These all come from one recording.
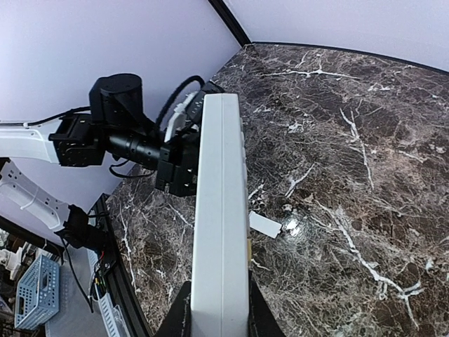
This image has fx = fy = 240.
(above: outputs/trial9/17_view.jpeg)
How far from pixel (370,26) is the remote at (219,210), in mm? Approximately 522 millimeters
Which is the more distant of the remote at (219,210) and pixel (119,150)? Pixel (119,150)
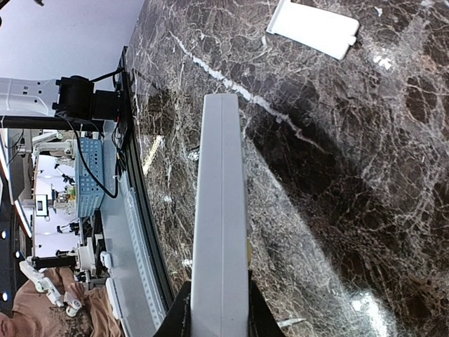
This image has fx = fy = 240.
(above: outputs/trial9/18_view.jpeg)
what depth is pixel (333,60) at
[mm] Approximately 105 millimeters
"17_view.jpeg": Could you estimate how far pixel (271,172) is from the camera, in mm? Approximately 407 millimeters
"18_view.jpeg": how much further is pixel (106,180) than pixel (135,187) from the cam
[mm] Approximately 254 millimeters
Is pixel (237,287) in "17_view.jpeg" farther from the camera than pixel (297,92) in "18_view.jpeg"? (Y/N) N
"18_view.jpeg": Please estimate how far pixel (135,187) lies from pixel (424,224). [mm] Approximately 387 millimeters
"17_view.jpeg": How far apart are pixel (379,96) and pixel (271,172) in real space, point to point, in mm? Approximately 245 millimeters
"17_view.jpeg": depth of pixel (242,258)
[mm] Approximately 79 millimeters
